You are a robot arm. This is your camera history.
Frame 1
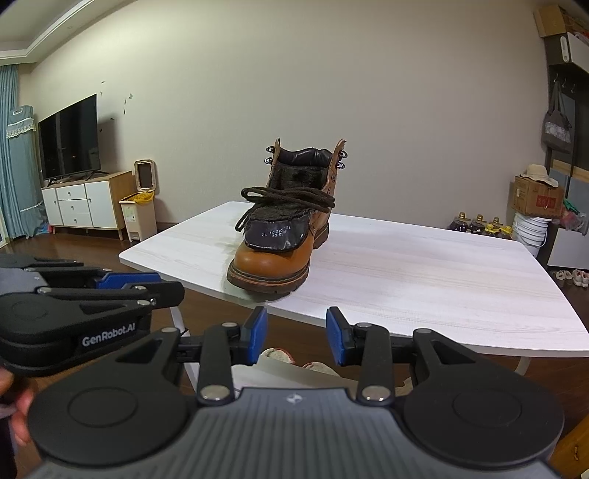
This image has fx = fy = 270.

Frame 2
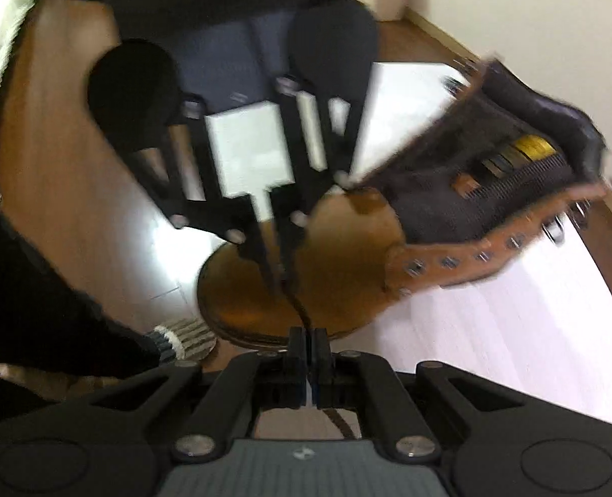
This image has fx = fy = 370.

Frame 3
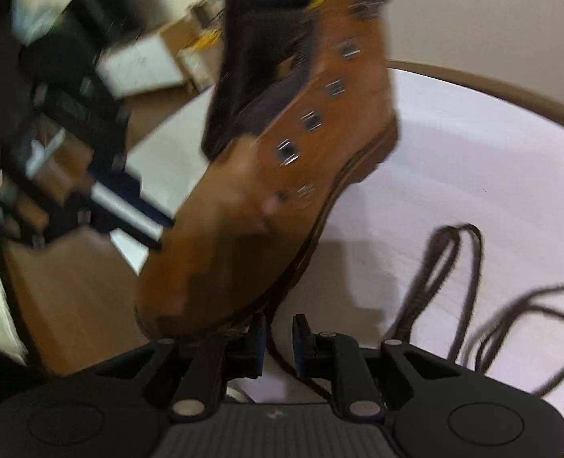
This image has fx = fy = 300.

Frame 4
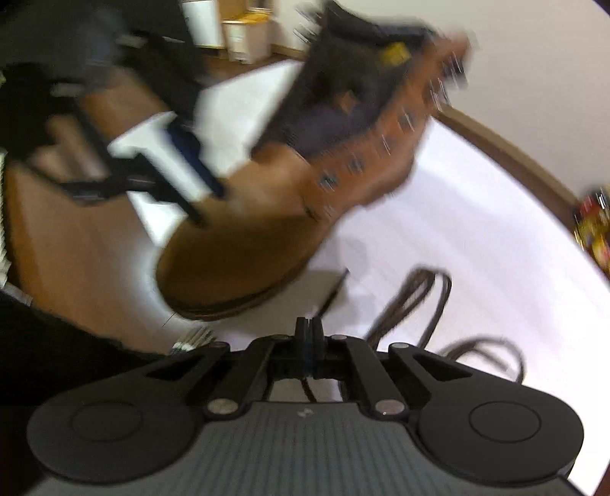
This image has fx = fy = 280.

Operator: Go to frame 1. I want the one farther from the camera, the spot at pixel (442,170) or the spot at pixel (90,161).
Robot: The spot at pixel (90,161).
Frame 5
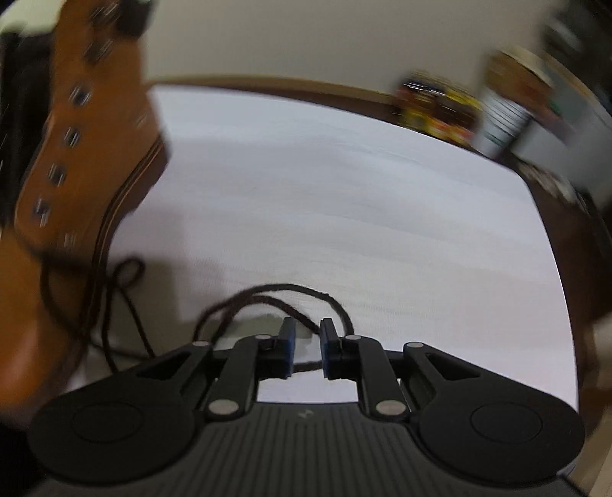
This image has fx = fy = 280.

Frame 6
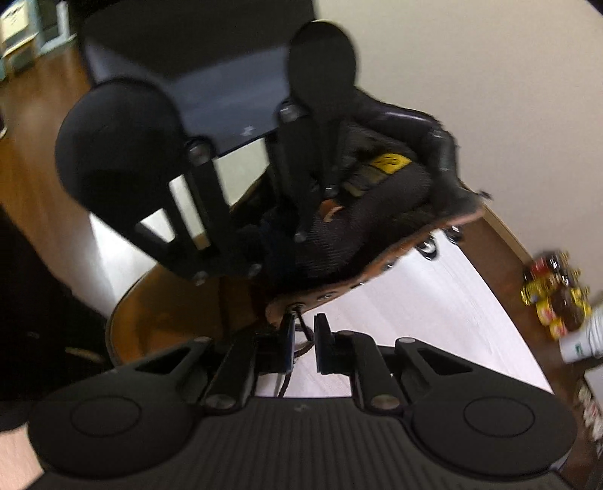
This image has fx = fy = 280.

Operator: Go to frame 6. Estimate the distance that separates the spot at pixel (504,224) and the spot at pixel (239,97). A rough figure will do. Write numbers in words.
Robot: One hundred eighty-one centimetres.
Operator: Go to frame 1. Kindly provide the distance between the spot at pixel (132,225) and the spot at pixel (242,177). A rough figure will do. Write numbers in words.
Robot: One hundred three centimetres.
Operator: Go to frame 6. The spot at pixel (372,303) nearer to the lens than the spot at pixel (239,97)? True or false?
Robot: False.
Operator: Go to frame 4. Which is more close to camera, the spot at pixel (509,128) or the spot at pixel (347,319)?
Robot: The spot at pixel (347,319).
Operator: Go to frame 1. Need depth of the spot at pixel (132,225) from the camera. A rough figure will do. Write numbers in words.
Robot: Two hundred centimetres.
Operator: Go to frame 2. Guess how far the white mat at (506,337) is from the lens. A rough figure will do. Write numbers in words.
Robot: Twenty-five centimetres.
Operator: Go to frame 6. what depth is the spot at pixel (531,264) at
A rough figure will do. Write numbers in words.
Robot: One hundred twenty-eight centimetres.
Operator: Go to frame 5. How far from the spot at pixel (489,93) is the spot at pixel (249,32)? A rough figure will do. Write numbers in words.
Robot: One hundred forty-five centimetres.
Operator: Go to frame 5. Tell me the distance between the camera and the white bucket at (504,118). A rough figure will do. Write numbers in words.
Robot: One hundred twenty-four centimetres.
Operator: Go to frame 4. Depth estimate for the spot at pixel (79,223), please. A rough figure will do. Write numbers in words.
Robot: One hundred two centimetres.
